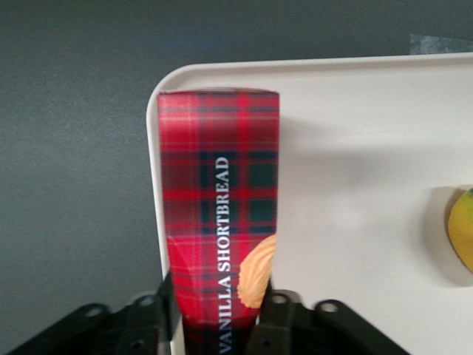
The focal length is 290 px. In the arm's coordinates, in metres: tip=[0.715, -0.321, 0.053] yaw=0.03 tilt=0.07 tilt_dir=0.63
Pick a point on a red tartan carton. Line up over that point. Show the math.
Red tartan carton: pixel (219, 133)
Spot straight below the gripper: (217, 273)
Gap right in the image ≈ 0.002 m
Gap up in the image ≈ 0.076 m
Image right, in the arm's axes = (cos(yaw), sin(yaw)) = (cos(0.03), sin(0.03)) = (1.000, 0.030)
Image up, in the arm's axes = (-sin(yaw), cos(yaw)) = (-0.030, 1.000)
Move = gap right × image right + gap up × image up = 0.002 × (1.000, 0.030) + 0.076 × (-0.030, 1.000) = (0.000, 0.076) m
Goal = tip + move = (0.715, -0.321) + (0.000, 0.076) = (0.715, -0.245) m
Distance to move = √(0.000² + 0.076²) = 0.076 m
Lined up to begin with (within 0.02 m)? 0.076 ≥ 0.02, so no
